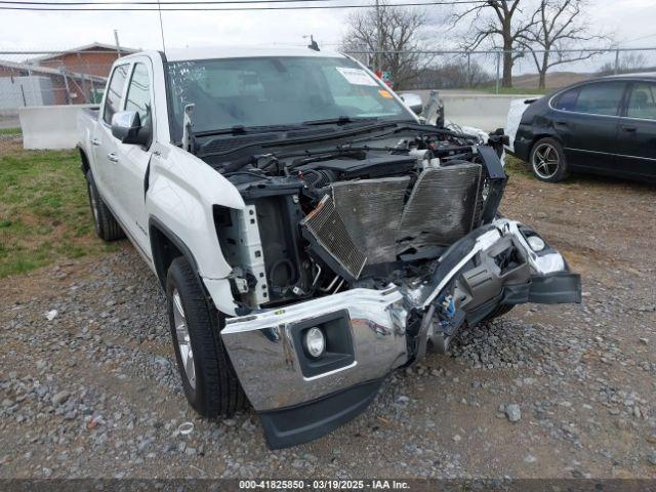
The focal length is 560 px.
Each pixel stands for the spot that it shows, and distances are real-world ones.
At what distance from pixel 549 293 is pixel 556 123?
18.3 ft

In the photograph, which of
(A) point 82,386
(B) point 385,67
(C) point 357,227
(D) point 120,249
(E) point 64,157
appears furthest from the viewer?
(B) point 385,67

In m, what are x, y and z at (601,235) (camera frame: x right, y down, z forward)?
(2.85, -0.11, 5.88)

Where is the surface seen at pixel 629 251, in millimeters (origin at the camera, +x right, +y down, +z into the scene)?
(2879, 54, 5371)

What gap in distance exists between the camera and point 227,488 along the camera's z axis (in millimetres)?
2557

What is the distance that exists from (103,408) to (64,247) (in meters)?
3.35

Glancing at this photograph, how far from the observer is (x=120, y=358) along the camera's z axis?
3.69 m

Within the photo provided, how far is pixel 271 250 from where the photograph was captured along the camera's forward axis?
2580mm

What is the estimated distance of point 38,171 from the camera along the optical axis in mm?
9633

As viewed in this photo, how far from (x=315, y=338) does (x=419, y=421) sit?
995mm

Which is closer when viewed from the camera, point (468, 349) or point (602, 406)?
point (602, 406)

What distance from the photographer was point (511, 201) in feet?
23.9

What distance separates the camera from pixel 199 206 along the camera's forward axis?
2.61 meters

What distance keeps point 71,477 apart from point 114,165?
2499 mm

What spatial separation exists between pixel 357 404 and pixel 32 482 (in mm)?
1564

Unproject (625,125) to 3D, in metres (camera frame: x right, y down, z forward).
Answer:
(3.75, -1.52, 7.09)

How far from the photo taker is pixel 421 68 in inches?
844

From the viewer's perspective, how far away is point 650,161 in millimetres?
6875

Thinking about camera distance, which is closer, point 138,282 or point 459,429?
point 459,429

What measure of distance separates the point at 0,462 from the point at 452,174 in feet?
8.83

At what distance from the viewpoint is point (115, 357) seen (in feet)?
12.2

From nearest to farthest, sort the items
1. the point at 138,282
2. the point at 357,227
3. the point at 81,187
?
the point at 357,227 < the point at 138,282 < the point at 81,187
